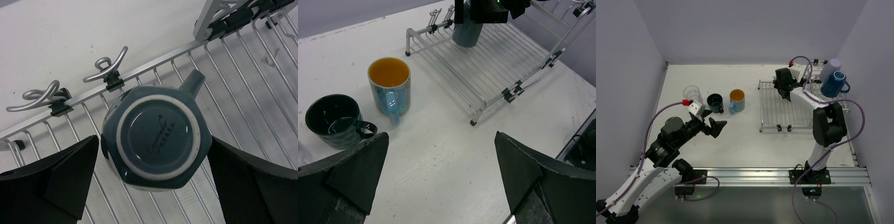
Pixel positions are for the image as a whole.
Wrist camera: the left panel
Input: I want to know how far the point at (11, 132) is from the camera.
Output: That's 18.4 cm.
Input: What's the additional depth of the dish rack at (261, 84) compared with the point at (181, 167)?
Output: About 17.5 cm.
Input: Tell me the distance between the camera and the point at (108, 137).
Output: Approximately 10.3 cm.
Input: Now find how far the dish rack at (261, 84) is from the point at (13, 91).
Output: Best guess: 36.5 cm.
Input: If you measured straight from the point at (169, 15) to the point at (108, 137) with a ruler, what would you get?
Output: It comes to 25.3 cm.
